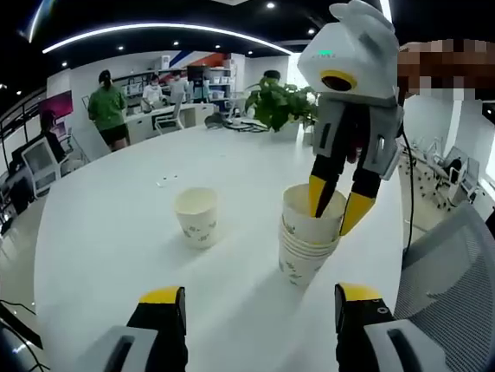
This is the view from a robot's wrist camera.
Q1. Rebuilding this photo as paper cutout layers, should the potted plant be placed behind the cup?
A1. Yes.

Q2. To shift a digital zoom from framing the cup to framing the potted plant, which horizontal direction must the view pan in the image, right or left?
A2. Right.

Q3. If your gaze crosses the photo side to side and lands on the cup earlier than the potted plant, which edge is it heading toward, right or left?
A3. Right.

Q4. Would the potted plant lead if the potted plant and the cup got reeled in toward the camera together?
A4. No.

